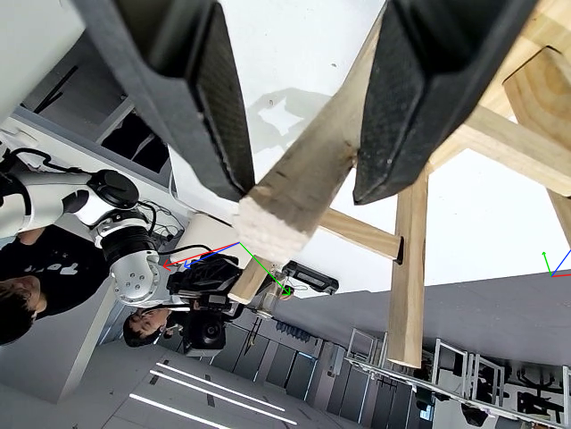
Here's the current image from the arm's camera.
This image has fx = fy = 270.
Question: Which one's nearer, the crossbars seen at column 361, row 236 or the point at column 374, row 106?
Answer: The point at column 374, row 106

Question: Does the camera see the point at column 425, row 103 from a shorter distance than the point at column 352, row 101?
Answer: Yes

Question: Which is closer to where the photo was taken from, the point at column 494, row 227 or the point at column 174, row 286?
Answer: The point at column 174, row 286

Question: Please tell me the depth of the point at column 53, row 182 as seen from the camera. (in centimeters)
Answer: 37.1cm

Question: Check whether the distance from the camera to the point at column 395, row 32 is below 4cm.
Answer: No

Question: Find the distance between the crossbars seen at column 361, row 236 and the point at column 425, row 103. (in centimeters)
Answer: 16.4cm

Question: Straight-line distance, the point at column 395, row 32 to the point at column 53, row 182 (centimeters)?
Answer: 46.8cm

